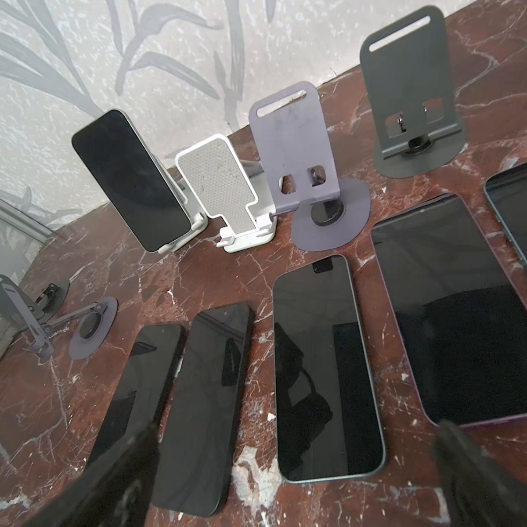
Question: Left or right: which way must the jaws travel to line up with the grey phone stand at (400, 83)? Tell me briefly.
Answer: Looks like right.

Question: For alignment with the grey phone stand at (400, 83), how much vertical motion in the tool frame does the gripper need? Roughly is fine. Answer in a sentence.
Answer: Go 10 cm up.

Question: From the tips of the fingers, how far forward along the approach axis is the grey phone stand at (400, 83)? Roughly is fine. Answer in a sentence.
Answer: That'd be 20 cm.

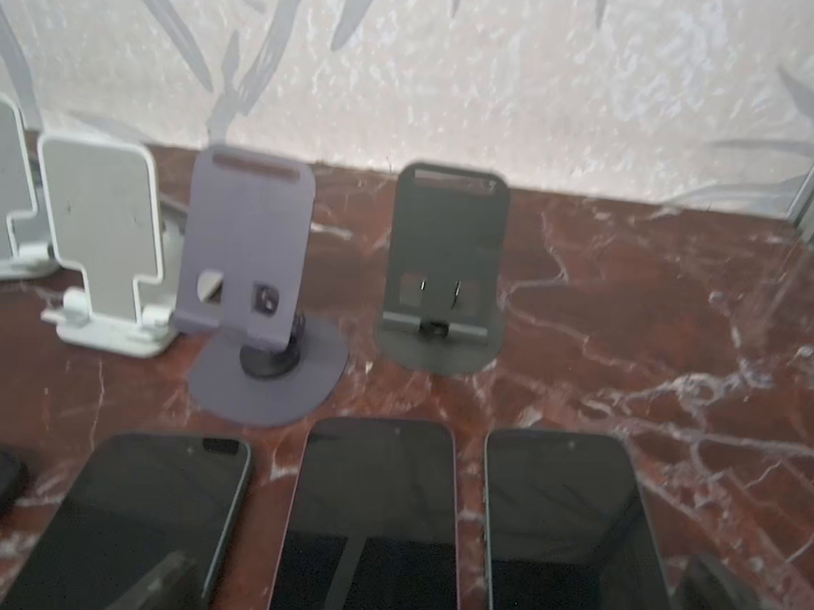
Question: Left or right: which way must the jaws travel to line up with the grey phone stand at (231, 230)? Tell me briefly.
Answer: Looks like left.

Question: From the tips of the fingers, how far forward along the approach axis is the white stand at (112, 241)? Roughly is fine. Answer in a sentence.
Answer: That'd be 19 cm.

